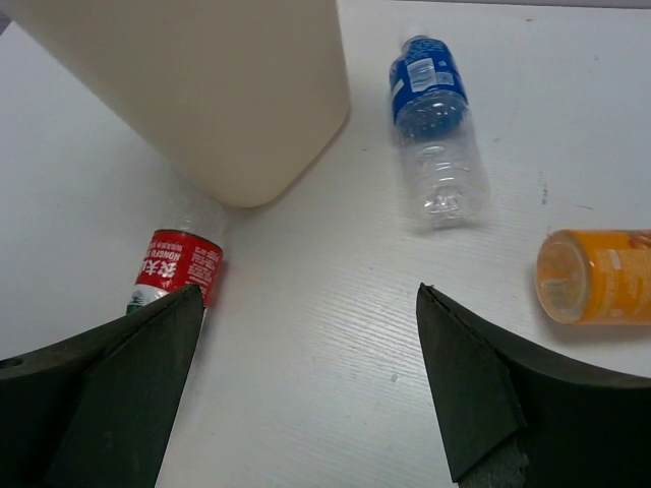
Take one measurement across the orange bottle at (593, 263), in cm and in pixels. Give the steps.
Actual size ≈ 5.8 cm
Edge pixels: (593, 231), (593, 323)
Apparent size = 323 - 231 = 92 px
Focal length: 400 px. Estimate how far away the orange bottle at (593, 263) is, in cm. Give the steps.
Depth = focal length * actual size / apparent size = 400 * 5.8 / 92 = 25.2 cm
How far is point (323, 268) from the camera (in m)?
0.35
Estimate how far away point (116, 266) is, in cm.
40.4
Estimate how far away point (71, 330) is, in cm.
38.6
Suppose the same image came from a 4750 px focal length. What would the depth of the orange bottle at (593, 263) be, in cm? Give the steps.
Depth = focal length * actual size / apparent size = 4750 * 5.8 / 92 = 299.5 cm
